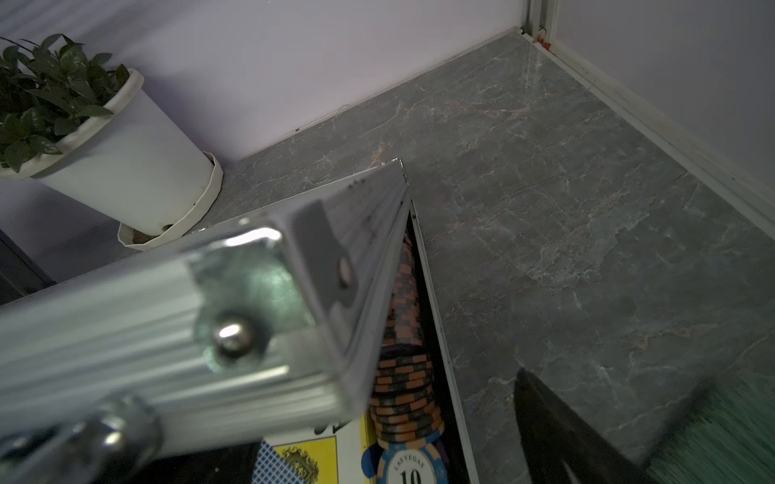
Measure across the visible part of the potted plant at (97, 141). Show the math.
True size ≈ 14.8 cm
Endpoints: (75, 199), (127, 69)
Apparent size = √((127 - 75)² + (199 - 69)²) = 140 px
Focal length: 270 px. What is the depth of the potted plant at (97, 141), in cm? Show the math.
Distance from the camera = focal length × true size / apparent size = 270 × 14.8 / 140 = 28.5 cm
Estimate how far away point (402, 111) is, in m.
0.361
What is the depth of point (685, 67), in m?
0.242
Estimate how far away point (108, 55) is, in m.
0.314
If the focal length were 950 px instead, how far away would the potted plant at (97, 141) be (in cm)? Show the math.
Distance from the camera = focal length × true size / apparent size = 950 × 14.8 / 140 = 100.4 cm
